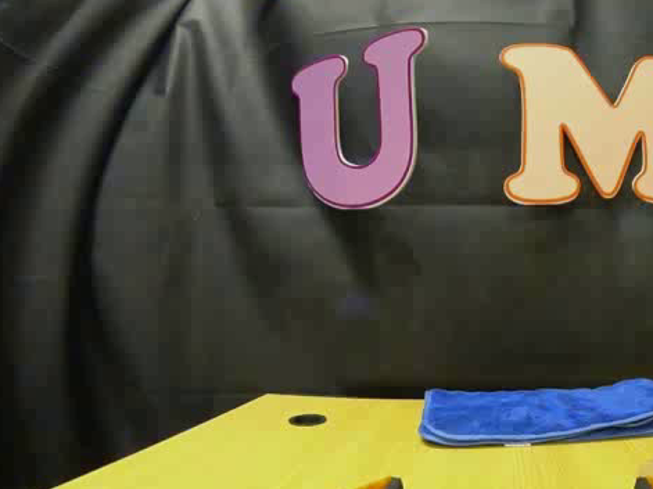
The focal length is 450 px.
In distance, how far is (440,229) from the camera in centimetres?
69.1

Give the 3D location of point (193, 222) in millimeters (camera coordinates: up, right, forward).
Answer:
(52, -263, 838)

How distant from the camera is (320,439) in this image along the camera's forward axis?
20.94 inches

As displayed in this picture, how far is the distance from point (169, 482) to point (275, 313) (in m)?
0.441

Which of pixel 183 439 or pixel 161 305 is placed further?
pixel 161 305

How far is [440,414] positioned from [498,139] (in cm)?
48.5

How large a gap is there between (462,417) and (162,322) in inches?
22.14

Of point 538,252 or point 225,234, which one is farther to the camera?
point 225,234

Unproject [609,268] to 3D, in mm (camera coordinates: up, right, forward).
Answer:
(-35, 429, 577)

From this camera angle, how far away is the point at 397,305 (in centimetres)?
71.5

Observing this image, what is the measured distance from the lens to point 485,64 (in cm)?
68.1

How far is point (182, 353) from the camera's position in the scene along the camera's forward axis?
0.792 metres

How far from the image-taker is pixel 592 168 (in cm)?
59.2

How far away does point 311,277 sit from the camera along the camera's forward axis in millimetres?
775

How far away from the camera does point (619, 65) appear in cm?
58.9

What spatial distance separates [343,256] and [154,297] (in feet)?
1.199

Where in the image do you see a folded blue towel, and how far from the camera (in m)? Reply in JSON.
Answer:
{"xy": [555, 412], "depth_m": 0.464}

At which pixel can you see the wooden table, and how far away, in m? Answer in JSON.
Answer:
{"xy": [192, 481], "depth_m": 0.389}

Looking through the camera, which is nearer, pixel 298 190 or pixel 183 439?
pixel 183 439
